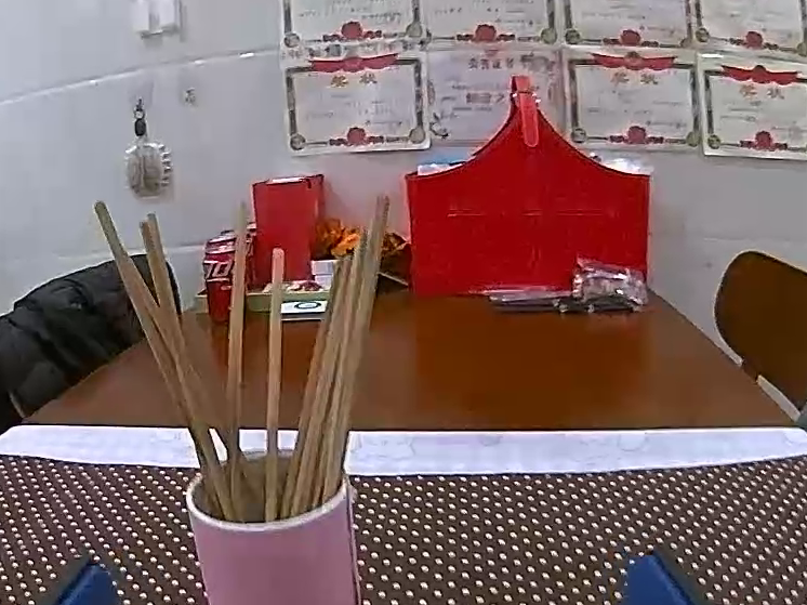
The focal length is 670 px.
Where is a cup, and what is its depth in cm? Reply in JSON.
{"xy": [280, 583], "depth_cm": 29.5}
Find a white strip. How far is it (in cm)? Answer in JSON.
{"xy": [376, 451], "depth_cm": 58.0}
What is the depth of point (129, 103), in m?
1.277
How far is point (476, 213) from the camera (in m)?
1.077
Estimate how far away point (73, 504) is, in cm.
51.1
